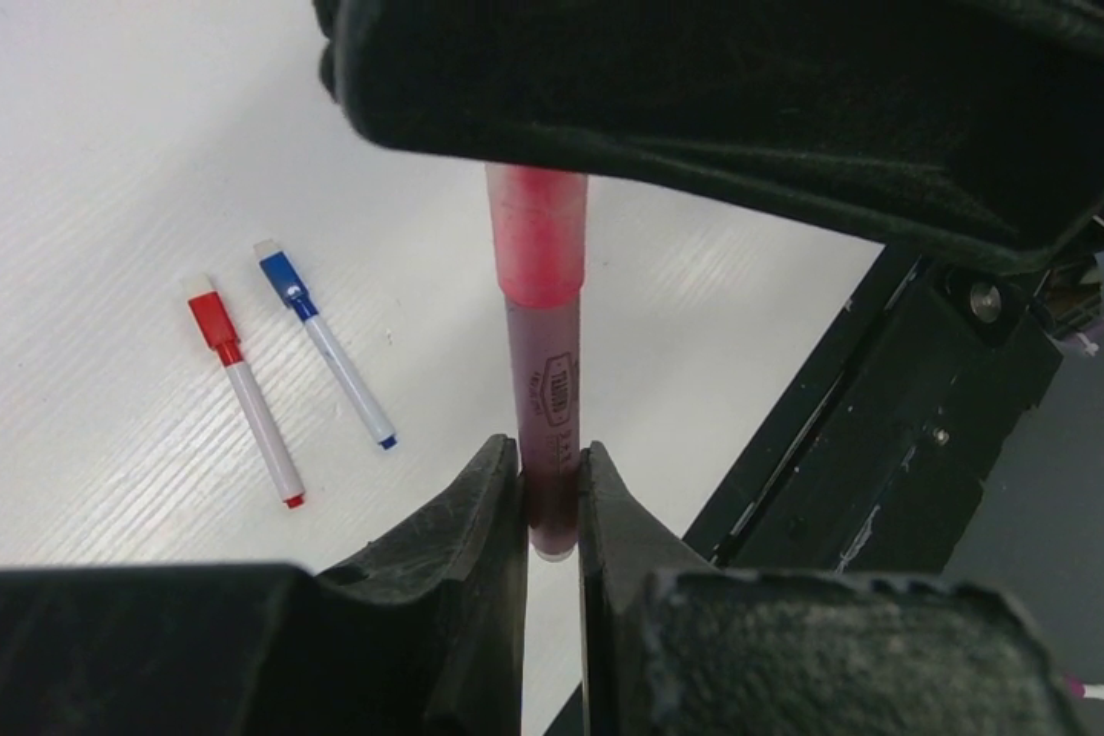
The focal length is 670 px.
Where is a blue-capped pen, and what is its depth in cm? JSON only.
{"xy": [275, 264], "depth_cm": 30.8}
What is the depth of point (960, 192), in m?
0.082
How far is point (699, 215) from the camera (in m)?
0.402
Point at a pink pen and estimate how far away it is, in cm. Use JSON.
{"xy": [535, 198], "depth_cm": 8.7}
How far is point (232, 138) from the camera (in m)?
0.316
